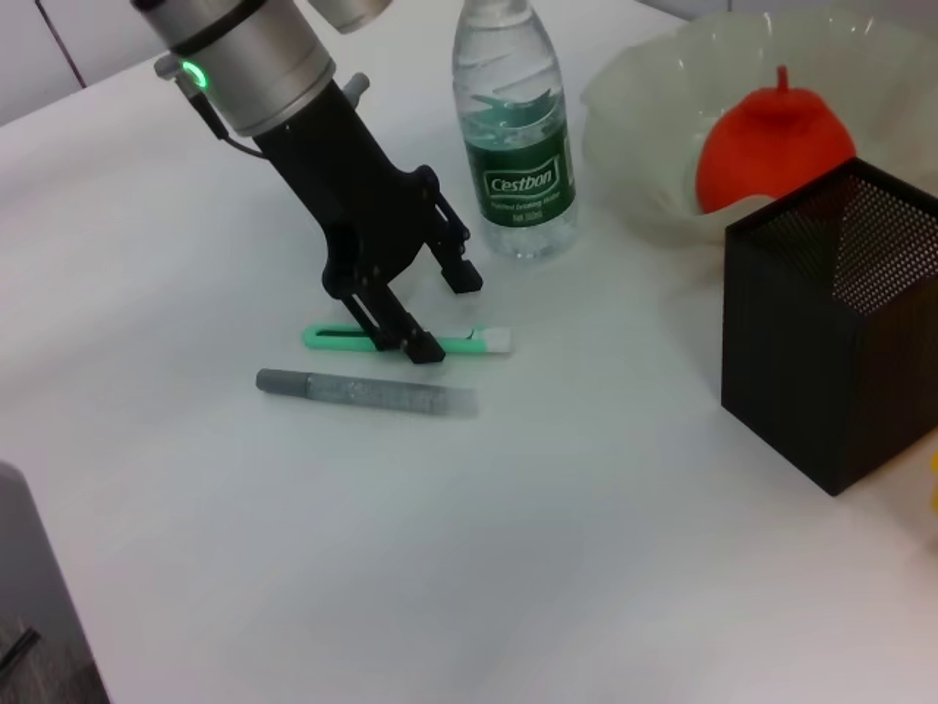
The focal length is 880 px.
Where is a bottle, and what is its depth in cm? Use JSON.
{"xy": [506, 69], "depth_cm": 46.0}
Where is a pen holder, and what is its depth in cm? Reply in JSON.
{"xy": [831, 270], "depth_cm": 41.8}
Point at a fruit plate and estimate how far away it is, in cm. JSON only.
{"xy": [660, 99], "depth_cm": 58.8}
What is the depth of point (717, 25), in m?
0.592
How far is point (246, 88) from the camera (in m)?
0.387
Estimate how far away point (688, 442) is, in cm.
42.5
